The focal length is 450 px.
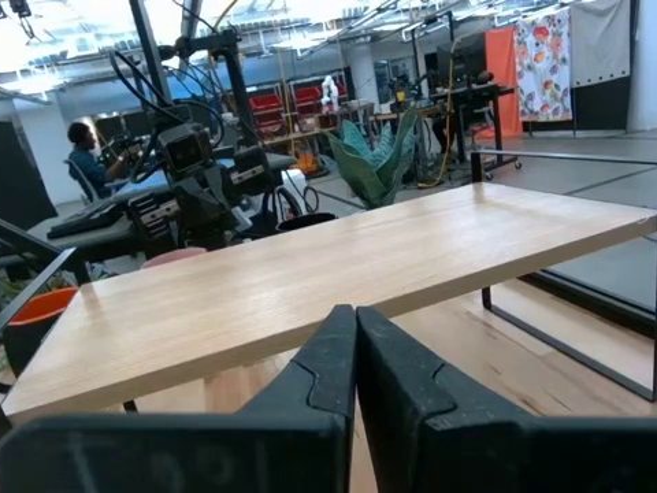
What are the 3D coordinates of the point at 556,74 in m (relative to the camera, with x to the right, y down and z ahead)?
(1.927, -1.456, 3.860)

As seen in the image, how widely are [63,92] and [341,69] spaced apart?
2109 millimetres

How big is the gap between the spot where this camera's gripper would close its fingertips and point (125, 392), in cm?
17.1

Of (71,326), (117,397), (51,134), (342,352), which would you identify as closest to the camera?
(342,352)

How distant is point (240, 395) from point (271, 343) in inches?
9.55

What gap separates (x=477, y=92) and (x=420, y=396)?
150.92 inches

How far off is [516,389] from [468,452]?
14.75 inches

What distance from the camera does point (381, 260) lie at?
0.326 meters

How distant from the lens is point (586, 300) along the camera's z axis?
1.597ft

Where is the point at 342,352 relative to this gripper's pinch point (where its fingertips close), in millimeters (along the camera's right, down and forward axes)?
(-3, 0, -30)

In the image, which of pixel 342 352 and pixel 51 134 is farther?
pixel 51 134

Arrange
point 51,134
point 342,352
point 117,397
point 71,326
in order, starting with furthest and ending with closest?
point 51,134 > point 71,326 > point 117,397 > point 342,352

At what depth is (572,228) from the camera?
0.320 metres

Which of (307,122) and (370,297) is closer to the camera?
(370,297)

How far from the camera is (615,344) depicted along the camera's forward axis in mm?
418

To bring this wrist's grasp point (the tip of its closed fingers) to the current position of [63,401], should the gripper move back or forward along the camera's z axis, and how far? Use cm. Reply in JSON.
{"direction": "forward", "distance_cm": 10.8}

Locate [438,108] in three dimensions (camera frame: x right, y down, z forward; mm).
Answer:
(868, -1089, 3580)

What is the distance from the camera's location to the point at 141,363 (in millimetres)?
239

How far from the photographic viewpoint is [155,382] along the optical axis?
0.230 m

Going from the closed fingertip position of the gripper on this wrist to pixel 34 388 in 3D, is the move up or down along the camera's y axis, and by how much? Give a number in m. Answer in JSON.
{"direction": "down", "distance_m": 0.058}

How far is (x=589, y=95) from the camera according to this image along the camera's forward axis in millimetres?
3975

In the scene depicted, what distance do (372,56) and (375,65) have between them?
6.8cm

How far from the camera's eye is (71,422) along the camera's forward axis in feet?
0.116

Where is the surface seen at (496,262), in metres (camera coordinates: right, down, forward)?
(0.105, 0.010, 0.286)

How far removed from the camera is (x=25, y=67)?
3.018 metres

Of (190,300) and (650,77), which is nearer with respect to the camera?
(190,300)
